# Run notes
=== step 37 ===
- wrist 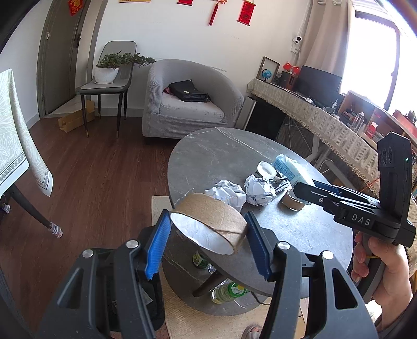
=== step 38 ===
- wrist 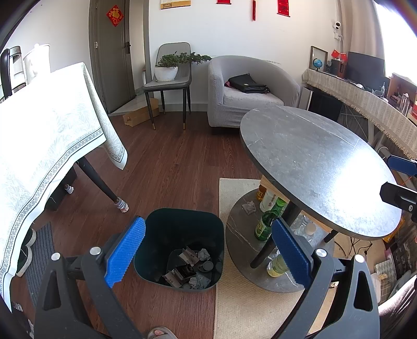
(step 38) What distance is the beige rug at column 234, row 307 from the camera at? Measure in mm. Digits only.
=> 431
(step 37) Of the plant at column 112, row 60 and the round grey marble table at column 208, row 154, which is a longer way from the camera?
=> plant
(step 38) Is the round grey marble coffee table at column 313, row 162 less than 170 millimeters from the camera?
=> No
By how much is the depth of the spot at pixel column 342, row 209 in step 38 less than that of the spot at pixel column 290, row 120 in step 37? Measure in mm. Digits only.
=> 1449
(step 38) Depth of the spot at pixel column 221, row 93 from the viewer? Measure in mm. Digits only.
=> 1034
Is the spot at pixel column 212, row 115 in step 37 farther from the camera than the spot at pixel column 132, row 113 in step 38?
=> No
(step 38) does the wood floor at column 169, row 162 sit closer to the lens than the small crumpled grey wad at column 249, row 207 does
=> No
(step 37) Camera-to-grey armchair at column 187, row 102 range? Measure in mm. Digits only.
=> 1134
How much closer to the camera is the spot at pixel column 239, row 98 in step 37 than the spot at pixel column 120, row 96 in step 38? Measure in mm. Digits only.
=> 991
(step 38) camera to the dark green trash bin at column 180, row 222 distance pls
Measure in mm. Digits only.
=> 492
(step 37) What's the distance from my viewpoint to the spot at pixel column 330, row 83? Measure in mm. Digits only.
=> 1002
